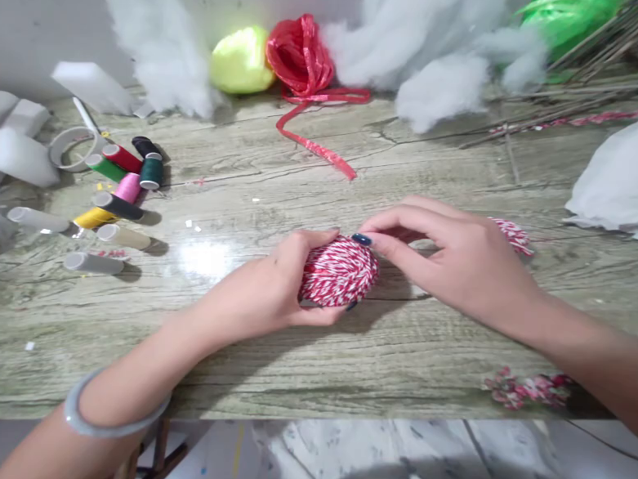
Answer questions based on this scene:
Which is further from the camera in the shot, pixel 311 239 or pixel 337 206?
pixel 337 206

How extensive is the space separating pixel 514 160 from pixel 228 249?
13.31 inches

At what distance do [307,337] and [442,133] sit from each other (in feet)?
1.11

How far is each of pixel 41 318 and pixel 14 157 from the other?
0.884 feet

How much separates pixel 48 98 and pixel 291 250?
1.850ft

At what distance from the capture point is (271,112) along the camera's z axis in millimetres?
351

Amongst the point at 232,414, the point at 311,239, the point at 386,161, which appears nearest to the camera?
the point at 311,239

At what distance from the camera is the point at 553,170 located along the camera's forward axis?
0.30m

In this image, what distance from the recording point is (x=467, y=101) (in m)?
0.26

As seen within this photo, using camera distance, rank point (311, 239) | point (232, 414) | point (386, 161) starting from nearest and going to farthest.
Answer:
point (311, 239), point (232, 414), point (386, 161)

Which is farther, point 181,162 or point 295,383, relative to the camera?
point 181,162

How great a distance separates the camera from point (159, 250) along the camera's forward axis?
27.7cm

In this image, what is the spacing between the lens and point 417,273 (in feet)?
0.56

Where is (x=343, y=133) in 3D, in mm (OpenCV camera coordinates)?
(30, -179, 332)

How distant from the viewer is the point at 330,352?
9.24 inches

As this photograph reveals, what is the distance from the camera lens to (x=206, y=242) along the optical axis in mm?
280

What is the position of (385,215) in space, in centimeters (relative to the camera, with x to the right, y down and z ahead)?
(4.3, -2.2, 17.8)

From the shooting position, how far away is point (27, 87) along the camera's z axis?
1.179ft

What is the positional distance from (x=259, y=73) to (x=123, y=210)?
285 millimetres

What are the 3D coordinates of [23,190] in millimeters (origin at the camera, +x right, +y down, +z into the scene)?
(-419, -92, 316)

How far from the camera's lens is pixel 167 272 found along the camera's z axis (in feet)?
0.88

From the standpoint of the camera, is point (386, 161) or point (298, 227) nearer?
point (298, 227)

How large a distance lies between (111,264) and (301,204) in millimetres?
239
